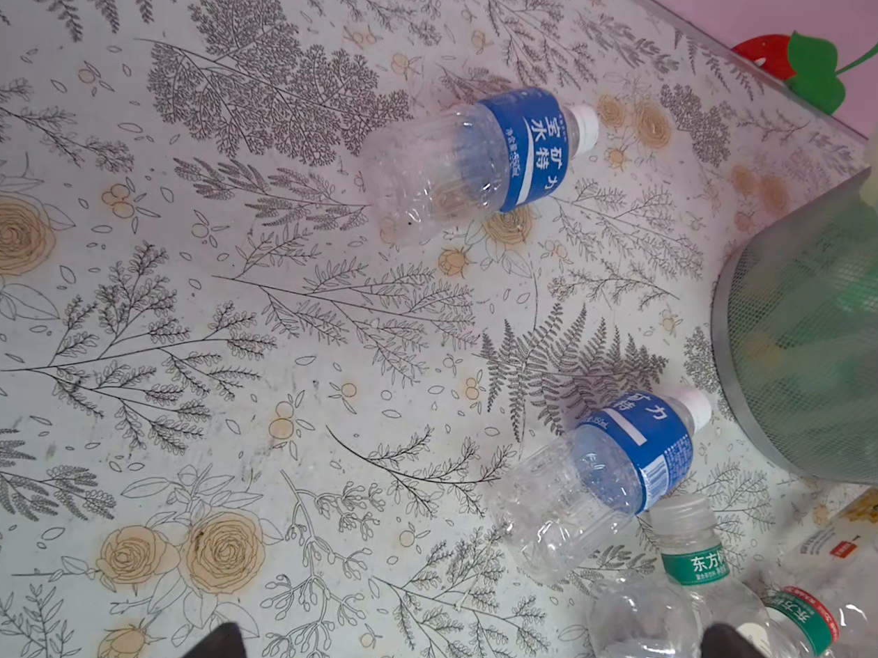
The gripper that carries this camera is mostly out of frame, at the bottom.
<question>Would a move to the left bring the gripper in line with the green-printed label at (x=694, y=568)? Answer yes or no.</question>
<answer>No</answer>
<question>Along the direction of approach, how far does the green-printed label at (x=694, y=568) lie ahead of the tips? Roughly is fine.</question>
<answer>About 16 centimetres</answer>
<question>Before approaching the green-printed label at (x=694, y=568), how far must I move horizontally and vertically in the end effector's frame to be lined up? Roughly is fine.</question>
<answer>Right: 14 centimetres; down: 15 centimetres</answer>
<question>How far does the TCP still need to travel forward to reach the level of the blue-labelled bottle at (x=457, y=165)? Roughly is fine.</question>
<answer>About 22 centimetres</answer>
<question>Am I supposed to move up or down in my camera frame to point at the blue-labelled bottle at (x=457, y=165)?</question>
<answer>Up</answer>
